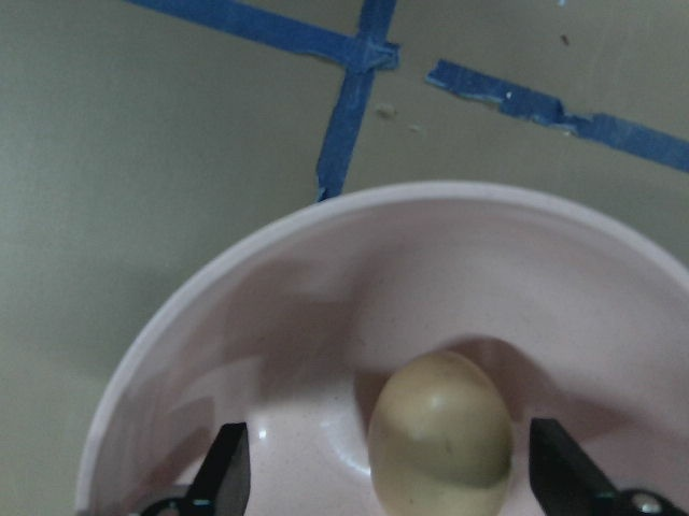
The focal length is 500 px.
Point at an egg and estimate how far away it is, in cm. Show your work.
Location: (438, 429)
Opposite edges: (368, 433), (510, 433)
Apparent span = 510 - 368 = 142 px
True span ≈ 4.1 cm
Distance from the camera = focal length · true span / apparent span = 500 · 4.1 / 142 = 14.4 cm
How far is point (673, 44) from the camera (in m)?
0.159
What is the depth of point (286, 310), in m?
0.151
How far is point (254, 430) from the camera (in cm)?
15.8
